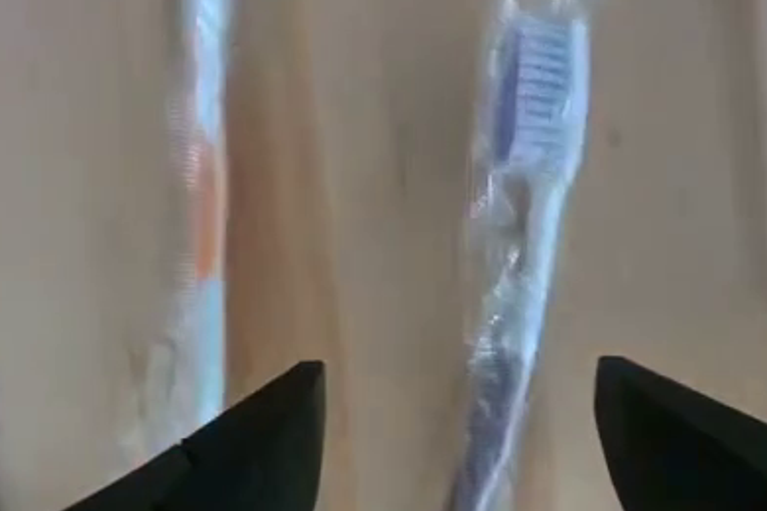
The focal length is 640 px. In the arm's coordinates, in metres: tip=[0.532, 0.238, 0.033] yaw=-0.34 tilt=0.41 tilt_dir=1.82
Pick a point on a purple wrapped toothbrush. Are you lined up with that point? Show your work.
Purple wrapped toothbrush: pixel (504, 272)
Where the gripper would land: (491, 367)
Error right in the picture ≈ 0.003 m
Error up in the picture ≈ 0.020 m
Picture right, in the arm's axes = (cos(yaw), sin(yaw)) = (cos(-0.34), sin(-0.34)) = (0.943, -0.333)
Picture up, in the arm's axes = (-sin(yaw), cos(yaw)) = (0.333, 0.943)
Move = error right × picture right + error up × picture up = 0.003 × (0.943, -0.333) + 0.020 × (0.333, 0.943) = (0.009, 0.018) m
Target = tip + move = (0.532, 0.238) + (0.009, 0.018) = (0.541, 0.256) m
Length of the move = √(0.009² + 0.018²) = 0.02012 m
Lined up (within 0.02 m)? 0.02012 ≥ 0.02, so no
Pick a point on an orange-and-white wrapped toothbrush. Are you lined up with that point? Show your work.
Orange-and-white wrapped toothbrush: pixel (197, 170)
Where the gripper would land: (491, 367)
Error right in the picture ≈ -0.066 m
Error up in the picture ≈ 0.043 m
Picture right, in the arm's axes = (cos(yaw), sin(yaw)) = (cos(-0.34), sin(-0.34)) = (0.943, -0.333)
Picture up, in the arm's axes = (-sin(yaw), cos(yaw)) = (0.333, 0.943)
Move = error right × picture right + error up × picture up = -0.066 × (0.943, -0.333) + 0.043 × (0.333, 0.943) = (-0.048, 0.063) m
Target = tip + move = (0.532, 0.238) + (-0.048, 0.063) = (0.484, 0.301) m
Length of the move = √((-0.048)² + 0.063²) = 0.079 m
Lined up (within 0.02 m)? 0.079 ≥ 0.02, so no
